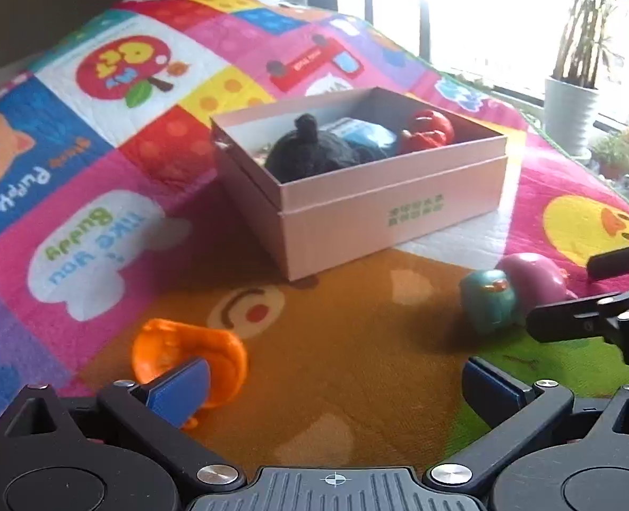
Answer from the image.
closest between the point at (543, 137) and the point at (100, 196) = The point at (100, 196).
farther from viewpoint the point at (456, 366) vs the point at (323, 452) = The point at (456, 366).
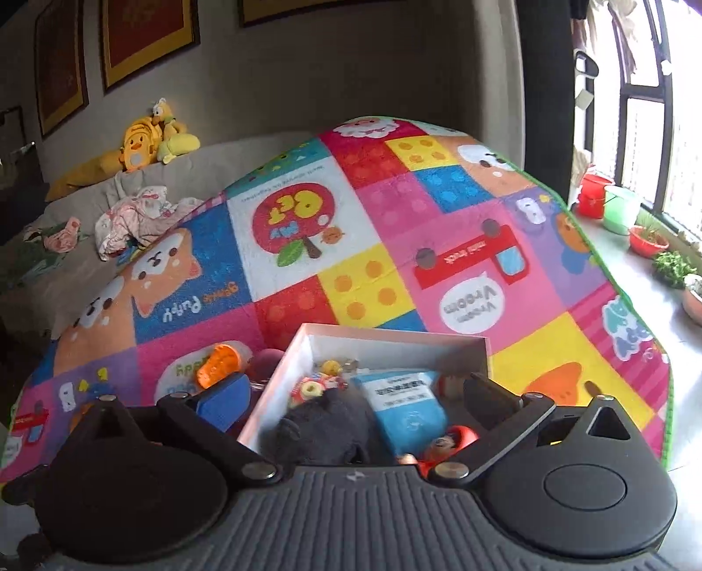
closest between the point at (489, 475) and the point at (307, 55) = The point at (489, 475).
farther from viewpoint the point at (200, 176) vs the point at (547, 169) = The point at (200, 176).
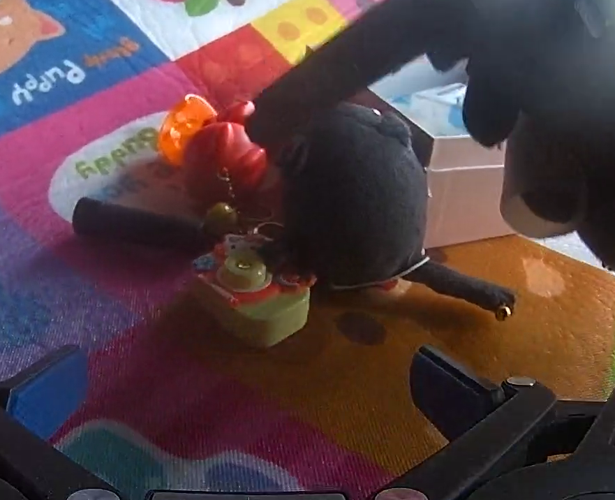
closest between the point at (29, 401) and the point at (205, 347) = The point at (29, 401).
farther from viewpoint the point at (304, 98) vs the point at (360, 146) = The point at (360, 146).
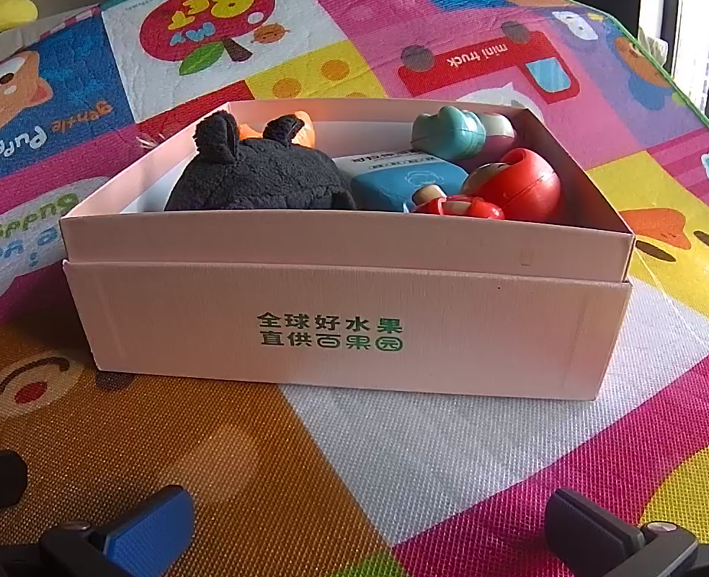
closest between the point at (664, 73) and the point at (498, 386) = The point at (498, 386).
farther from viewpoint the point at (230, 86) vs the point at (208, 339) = The point at (230, 86).
